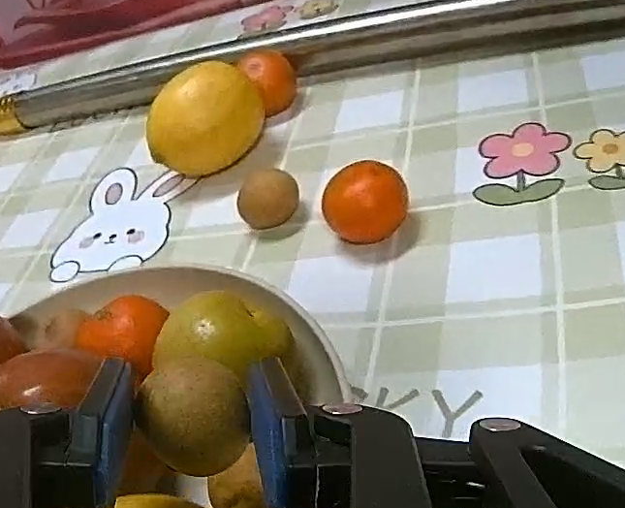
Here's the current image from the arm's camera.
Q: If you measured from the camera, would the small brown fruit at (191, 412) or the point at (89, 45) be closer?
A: The small brown fruit at (191, 412).
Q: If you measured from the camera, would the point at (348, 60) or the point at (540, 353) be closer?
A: The point at (540, 353).
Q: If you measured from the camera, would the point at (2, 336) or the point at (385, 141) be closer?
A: The point at (2, 336).
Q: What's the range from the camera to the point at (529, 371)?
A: 9.1 inches.
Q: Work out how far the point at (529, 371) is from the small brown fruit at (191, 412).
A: 5.4 inches.
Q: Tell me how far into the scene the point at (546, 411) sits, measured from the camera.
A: 8.6 inches.
